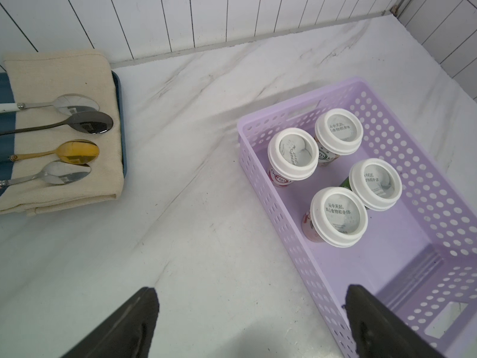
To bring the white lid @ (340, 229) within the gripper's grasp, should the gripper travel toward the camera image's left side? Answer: No.
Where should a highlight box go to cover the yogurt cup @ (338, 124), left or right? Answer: Right.
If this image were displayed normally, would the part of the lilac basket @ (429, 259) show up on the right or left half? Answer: Right.
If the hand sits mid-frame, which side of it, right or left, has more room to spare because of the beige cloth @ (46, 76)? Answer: Right.
